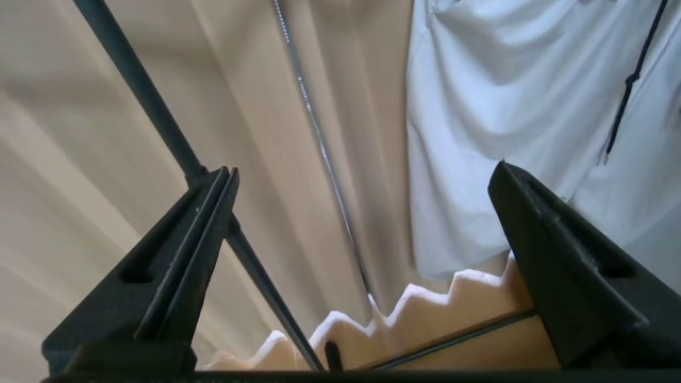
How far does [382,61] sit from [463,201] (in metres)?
0.311

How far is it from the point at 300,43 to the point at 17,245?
2.108 feet

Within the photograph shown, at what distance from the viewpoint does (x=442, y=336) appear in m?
1.041

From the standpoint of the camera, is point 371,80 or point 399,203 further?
point 399,203

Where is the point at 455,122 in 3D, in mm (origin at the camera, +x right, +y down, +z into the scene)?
(207, -122, 596)

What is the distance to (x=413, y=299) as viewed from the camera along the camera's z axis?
114.1cm

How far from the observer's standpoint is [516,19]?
1.503 feet

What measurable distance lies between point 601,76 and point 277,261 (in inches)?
28.95

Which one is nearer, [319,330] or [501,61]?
[501,61]

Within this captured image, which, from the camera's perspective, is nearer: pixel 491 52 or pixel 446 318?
pixel 491 52

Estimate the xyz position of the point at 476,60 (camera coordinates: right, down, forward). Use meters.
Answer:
(0.219, -0.208, 0.536)

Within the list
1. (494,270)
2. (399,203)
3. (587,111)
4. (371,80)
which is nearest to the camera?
(587,111)

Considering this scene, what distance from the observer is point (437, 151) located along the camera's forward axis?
62.1 centimetres

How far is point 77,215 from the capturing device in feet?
2.190

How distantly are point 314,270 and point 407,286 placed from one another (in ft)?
1.091

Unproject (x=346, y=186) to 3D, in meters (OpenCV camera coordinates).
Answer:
(0.021, -0.014, 0.731)

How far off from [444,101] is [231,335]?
0.878 metres

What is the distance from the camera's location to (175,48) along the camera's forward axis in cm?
51.1

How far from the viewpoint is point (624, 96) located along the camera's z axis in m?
0.406

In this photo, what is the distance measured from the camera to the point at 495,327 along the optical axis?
100.0 centimetres

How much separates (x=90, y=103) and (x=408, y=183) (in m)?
0.618

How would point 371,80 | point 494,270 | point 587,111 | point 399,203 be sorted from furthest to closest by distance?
point 494,270, point 399,203, point 371,80, point 587,111

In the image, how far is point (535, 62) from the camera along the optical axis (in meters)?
0.470
